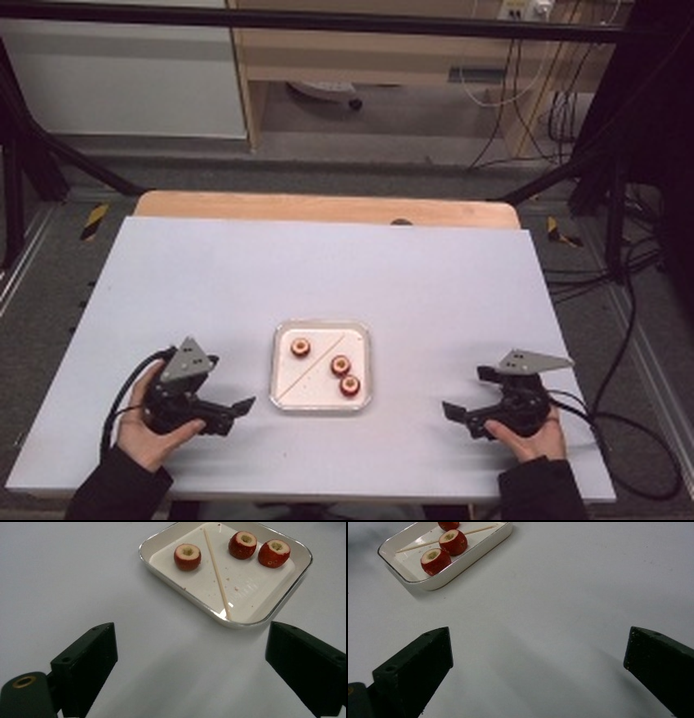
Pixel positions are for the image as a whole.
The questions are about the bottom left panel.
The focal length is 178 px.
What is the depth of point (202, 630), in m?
0.160
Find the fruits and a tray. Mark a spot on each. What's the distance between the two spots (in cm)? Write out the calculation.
Fruits: pixel (188, 557), depth ≈ 18.1 cm
Tray: pixel (249, 587), depth ≈ 18.6 cm
Gap across the image ≈ 7.1 cm
Depth gap = 18.6 − 18.1 = 0.5 cm
Straight-line distance = √(gap across the image² + depth gap²) = √(7.1² + 0.5²) = 7.1 cm
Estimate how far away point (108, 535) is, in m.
0.233
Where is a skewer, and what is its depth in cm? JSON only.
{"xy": [216, 572], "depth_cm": 19.5}
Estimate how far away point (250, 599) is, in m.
0.177
